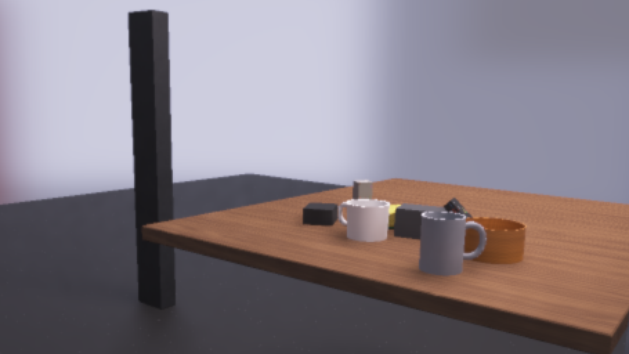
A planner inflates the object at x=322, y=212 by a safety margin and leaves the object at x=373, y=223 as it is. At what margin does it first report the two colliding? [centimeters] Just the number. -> 3.7
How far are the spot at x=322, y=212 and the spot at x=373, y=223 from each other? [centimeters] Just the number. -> 16.1
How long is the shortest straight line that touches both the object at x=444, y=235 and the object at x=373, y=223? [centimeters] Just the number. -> 15.8
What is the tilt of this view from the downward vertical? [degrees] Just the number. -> 82
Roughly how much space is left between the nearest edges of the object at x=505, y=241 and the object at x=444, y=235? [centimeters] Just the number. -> 3.7
